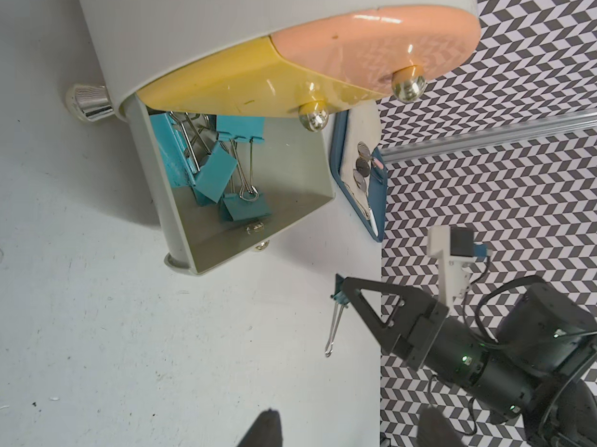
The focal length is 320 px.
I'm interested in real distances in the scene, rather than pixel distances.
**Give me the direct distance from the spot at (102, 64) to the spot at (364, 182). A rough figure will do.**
About 58 cm

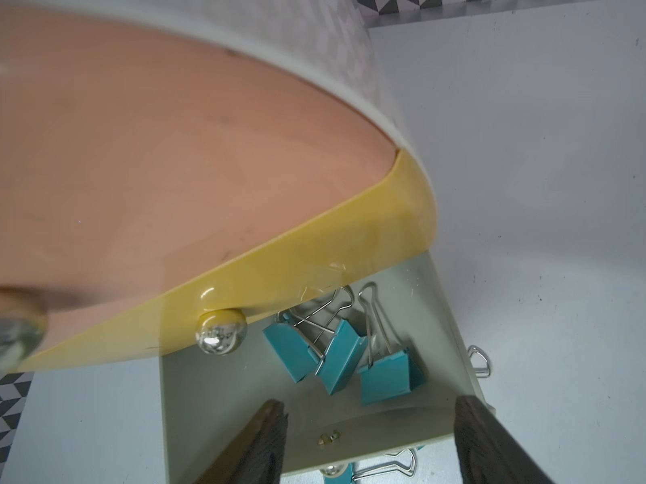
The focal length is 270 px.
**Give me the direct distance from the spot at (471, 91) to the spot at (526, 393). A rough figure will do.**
About 24 cm

